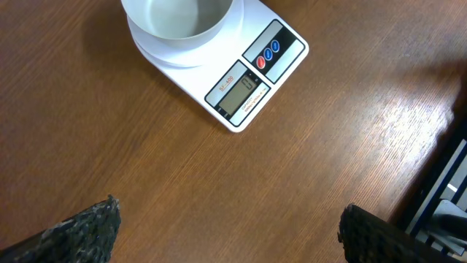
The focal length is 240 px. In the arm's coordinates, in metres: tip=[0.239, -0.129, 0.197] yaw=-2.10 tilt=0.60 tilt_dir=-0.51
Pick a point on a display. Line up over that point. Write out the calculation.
Display: at (245, 86)
Where the gripper would land: (234, 181)
Gap right in the picture ≈ 0.013 m
Gap up in the picture ≈ 0.119 m
Picture right, in the arm's axes = (cos(yaw), sin(yaw)) = (cos(-2.10), sin(-2.10)) = (-0.505, -0.863)
Picture up, in the arm's axes = (-sin(yaw), cos(yaw)) = (0.863, -0.505)
Move = gap right × picture right + gap up × picture up = 0.013 × (-0.505, -0.863) + 0.119 × (0.863, -0.505) = (0.096, -0.071) m
New position = tip + move = (0.239, -0.129) + (0.096, -0.071) = (0.335, -0.200) m
Length of the move = √(0.096² + (-0.071)²) = 0.119 m
Lined up before moving (within 0.02 m)? 0.119 ≥ 0.02, so no
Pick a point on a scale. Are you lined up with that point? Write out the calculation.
Scale: at (230, 72)
Where the gripper would land: (234, 181)
Gap right in the picture ≈ -0.006 m
Gap up in the picture ≈ 0.135 m
Picture right, in the arm's axes = (cos(yaw), sin(yaw)) = (cos(-2.10), sin(-2.10)) = (-0.505, -0.863)
Picture up, in the arm's axes = (-sin(yaw), cos(yaw)) = (0.863, -0.505)
Move = gap right × picture right + gap up × picture up = -0.006 × (-0.505, -0.863) + 0.135 × (0.863, -0.505) = (0.120, -0.063) m
New position = tip + move = (0.239, -0.129) + (0.120, -0.063) = (0.359, -0.192) m
Length of the move = √(0.120² + (-0.063)²) = 0.136 m
Lined up (within 0.02 m)? 0.136 ≥ 0.02, so no
